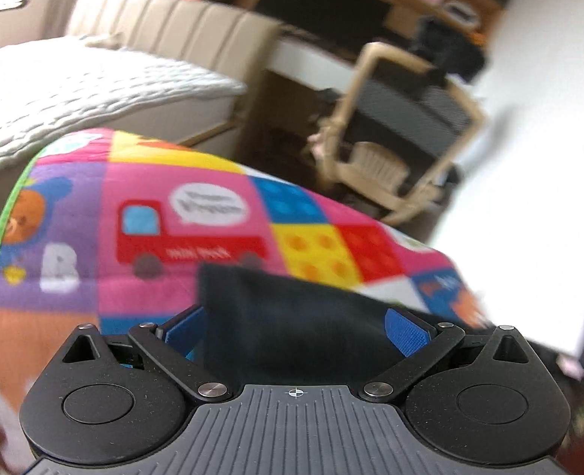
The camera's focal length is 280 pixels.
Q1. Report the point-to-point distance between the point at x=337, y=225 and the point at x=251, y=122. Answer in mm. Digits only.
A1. 1159

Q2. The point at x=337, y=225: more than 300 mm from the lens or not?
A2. Yes

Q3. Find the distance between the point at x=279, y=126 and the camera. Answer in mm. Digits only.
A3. 1665

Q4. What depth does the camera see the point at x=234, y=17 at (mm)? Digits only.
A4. 935

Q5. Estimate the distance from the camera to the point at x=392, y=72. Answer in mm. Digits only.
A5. 747

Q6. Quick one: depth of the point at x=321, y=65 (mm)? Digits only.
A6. 1054

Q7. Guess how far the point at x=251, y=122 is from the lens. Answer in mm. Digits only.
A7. 1363

